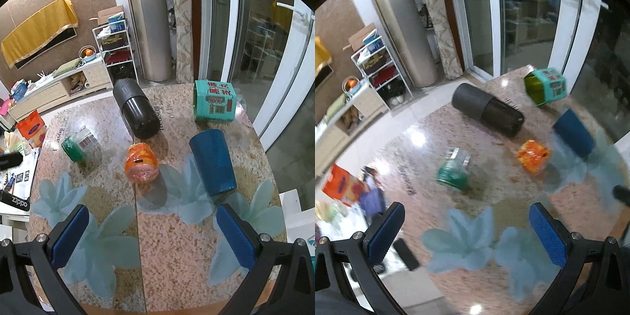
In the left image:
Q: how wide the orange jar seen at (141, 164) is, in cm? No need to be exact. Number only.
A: 6
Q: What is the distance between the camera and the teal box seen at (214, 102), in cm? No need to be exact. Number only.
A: 29
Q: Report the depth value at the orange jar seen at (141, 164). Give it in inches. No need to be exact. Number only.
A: 10
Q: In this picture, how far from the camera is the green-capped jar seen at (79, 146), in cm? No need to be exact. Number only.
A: 32
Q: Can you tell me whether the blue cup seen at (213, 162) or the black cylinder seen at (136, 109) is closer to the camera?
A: blue cup
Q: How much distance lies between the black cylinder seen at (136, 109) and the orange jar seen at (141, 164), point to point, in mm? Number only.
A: 134
